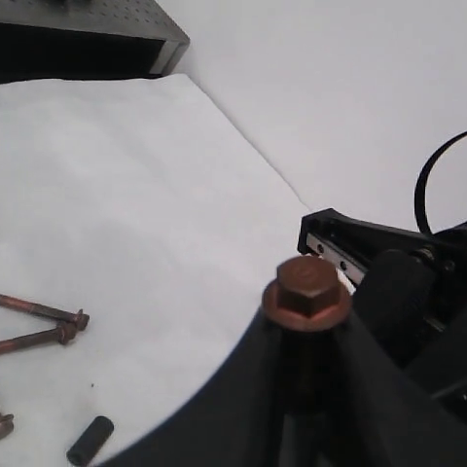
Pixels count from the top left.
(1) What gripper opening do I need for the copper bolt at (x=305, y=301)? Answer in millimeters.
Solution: Approx. 18 mm
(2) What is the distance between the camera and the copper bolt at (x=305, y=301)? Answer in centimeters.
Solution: Approx. 9.6 cm
